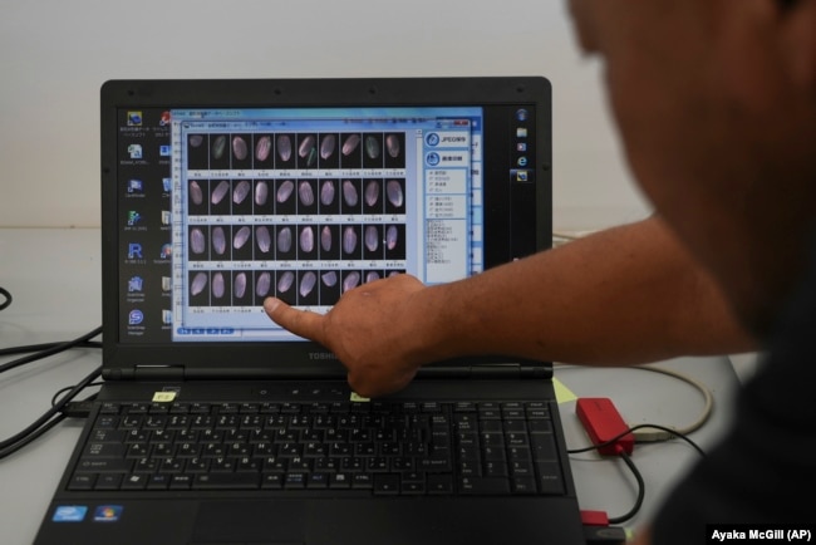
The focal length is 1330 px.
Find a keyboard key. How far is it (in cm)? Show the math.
Pixel: (226, 481)
Edges: (192, 482), (259, 480)
Size in the image = √((259 − 192)² + (482 − 480)²) = 67 px
Real size ≈ 4.8 cm
Depth = focal length × real size ÷ size in the image = 1330 × 4.8 ÷ 67 = 95.3 cm
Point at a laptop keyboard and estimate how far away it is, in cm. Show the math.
Pixel: (324, 447)
Edges: (83, 451), (554, 447)
Size in the image = √((554 − 83)² + (451 − 447)²) = 471 px
Real size ≈ 35.0 cm
Depth = focal length × real size ÷ size in the image = 1330 × 35.0 ÷ 471 = 98.8 cm
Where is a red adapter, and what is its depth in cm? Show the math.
Pixel: (604, 425)
Edges: (581, 398), (628, 453)
Size in the image = √((628 − 581)² + (453 − 398)²) = 72 px
Real size ≈ 5.8 cm
Depth = focal length × real size ÷ size in the image = 1330 × 5.8 ÷ 72 = 107.1 cm
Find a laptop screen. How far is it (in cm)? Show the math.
Pixel: (309, 195)
Edges: (106, 229), (550, 157)
Size in the image = √((550 − 106)² + (229 − 157)²) = 450 px
Real size ≈ 36.7 cm
Depth = focal length × real size ÷ size in the image = 1330 × 36.7 ÷ 450 = 108.5 cm
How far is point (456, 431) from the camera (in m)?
1.010
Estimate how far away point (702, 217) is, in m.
0.675
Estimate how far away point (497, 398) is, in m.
1.050
